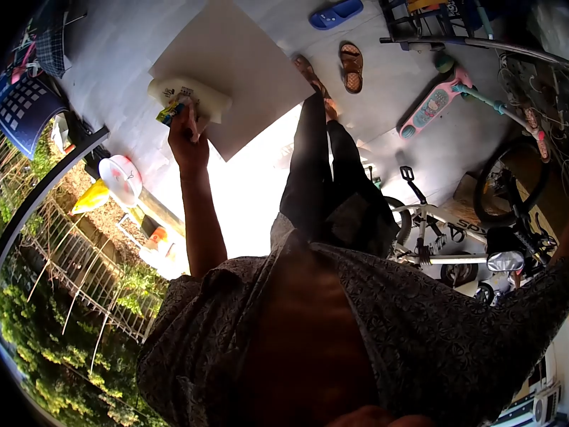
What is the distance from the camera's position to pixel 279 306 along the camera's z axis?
21.8 centimetres

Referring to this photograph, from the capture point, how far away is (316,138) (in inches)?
32.46

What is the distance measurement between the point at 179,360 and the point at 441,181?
157.8cm

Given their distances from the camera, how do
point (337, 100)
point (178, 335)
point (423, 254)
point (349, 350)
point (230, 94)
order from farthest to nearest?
point (337, 100) → point (423, 254) → point (230, 94) → point (178, 335) → point (349, 350)

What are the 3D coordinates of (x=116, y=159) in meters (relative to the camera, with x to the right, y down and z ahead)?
(-1.813, -0.567, 1.771)

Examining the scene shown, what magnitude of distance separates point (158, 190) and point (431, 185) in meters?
2.552

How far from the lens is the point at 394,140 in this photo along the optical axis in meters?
1.143

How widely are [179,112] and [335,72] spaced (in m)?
0.952

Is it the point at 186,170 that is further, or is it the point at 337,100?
the point at 337,100

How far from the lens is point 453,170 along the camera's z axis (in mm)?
1119

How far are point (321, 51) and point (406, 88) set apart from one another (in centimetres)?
49.3

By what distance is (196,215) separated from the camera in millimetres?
407

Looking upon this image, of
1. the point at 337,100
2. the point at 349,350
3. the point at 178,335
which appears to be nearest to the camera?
the point at 349,350

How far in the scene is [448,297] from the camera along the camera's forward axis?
0.182m

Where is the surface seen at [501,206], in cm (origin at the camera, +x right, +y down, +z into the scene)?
(128.4, -3.9, 81.7)

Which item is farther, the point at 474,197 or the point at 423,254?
the point at 474,197

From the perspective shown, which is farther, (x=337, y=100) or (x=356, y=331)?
(x=337, y=100)

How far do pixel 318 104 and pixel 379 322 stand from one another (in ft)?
3.176

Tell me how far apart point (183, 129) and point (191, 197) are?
0.135 metres

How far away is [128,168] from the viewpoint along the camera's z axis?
1.746 m

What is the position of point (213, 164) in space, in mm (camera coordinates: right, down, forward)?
(-572, -386, 1648)

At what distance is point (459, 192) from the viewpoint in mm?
1215

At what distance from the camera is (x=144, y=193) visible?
6.891 feet
